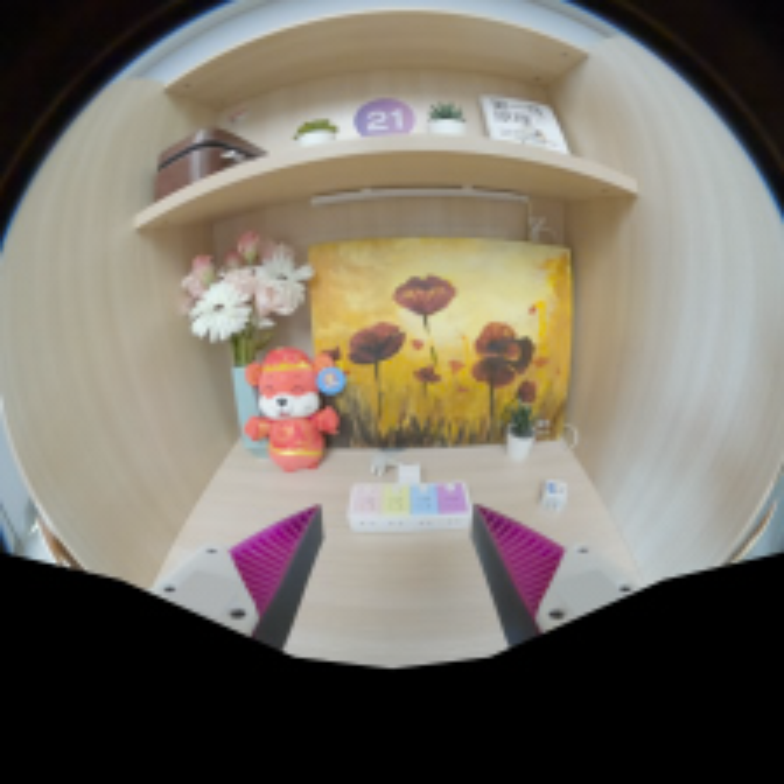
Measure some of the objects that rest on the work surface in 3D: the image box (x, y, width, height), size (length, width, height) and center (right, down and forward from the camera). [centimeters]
1. small white cube: [539, 480, 28, 31], [4.7, 3.6, 2.5], [26.9, 17.5, 43.9] cm
2. white pill organizer box: [346, 483, 126, 49], [17.9, 6.7, 3.9], [2.6, 18.3, 44.0] cm

